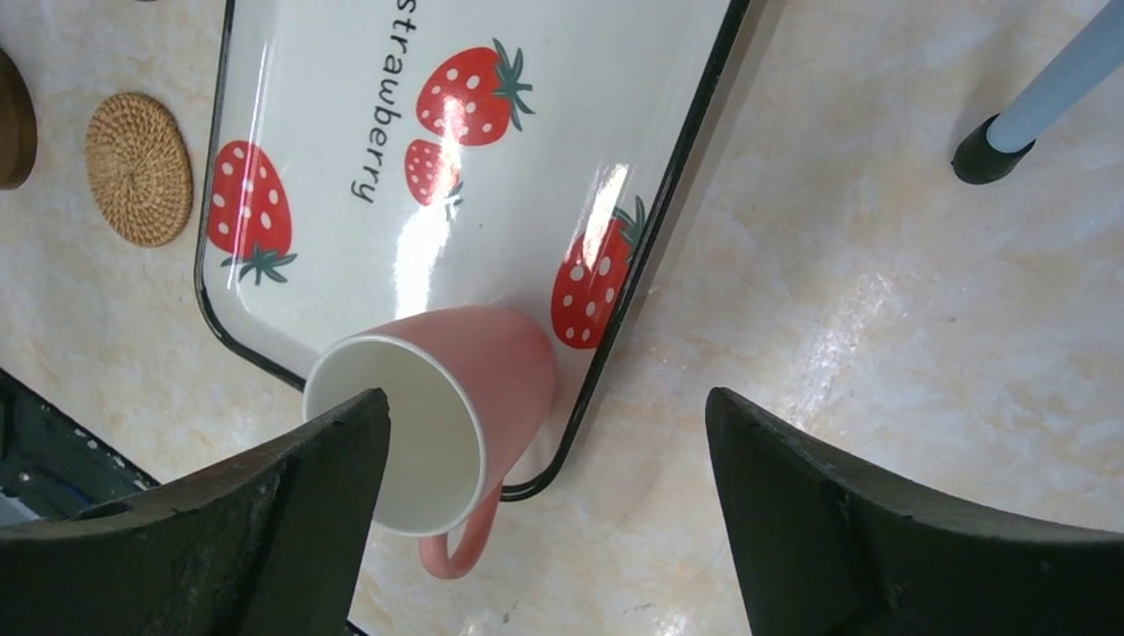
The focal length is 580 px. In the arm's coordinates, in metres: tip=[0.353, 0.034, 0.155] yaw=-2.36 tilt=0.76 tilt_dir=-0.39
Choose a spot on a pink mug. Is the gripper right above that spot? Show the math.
Pink mug: pixel (457, 363)
Spot straight below the gripper: (652, 316)
Error right in the image ≈ -0.052 m
Error up in the image ≈ -0.006 m
Image right, in the arm's axes = (cos(yaw), sin(yaw)) = (cos(-2.36), sin(-2.36)) = (-0.710, -0.704)
Image up, in the arm's axes = (-sin(yaw), cos(yaw)) = (0.704, -0.710)
Move = error right * image right + error up * image up = -0.052 * (-0.710, -0.704) + (-0.006) * (0.704, -0.710) = (0.033, 0.041) m
Goal = tip + move = (0.353, 0.034) + (0.033, 0.041) = (0.386, 0.075) m
Length of the move = sqrt(0.033^2 + 0.041^2) = 0.053 m
Lined up (within 0.02 m)? 0.053 >= 0.02, so no
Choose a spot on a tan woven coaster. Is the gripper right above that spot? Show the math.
Tan woven coaster: pixel (138, 168)
Spot straight below the gripper: (652, 316)
Error right in the image ≈ -0.346 m
Error up in the image ≈ 0.079 m
Image right, in the arm's axes = (cos(yaw), sin(yaw)) = (cos(-2.36), sin(-2.36)) = (-0.710, -0.704)
Image up, in the arm's axes = (-sin(yaw), cos(yaw)) = (0.704, -0.710)
Move = error right * image right + error up * image up = -0.346 * (-0.710, -0.704) + 0.079 * (0.704, -0.710) = (0.301, 0.187) m
Goal = tip + move = (0.353, 0.034) + (0.301, 0.187) = (0.654, 0.221) m
Length of the move = sqrt(0.301^2 + 0.187^2) = 0.354 m
Lined up (within 0.02 m)? 0.354 >= 0.02, so no
